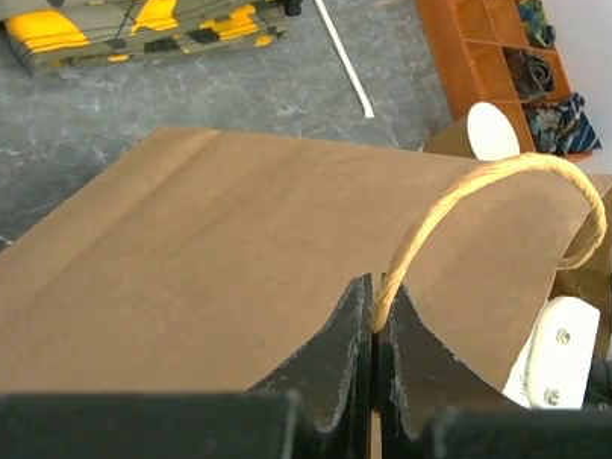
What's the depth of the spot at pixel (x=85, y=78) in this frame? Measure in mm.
475 millimetres

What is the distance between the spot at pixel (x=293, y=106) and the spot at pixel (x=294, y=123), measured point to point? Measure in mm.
18 millimetres

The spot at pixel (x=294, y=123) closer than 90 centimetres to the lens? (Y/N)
Y

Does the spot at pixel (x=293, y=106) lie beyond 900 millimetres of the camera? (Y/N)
N

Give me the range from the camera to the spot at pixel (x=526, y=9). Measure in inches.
33.1 inches

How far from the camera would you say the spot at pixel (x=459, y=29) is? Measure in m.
0.730 metres

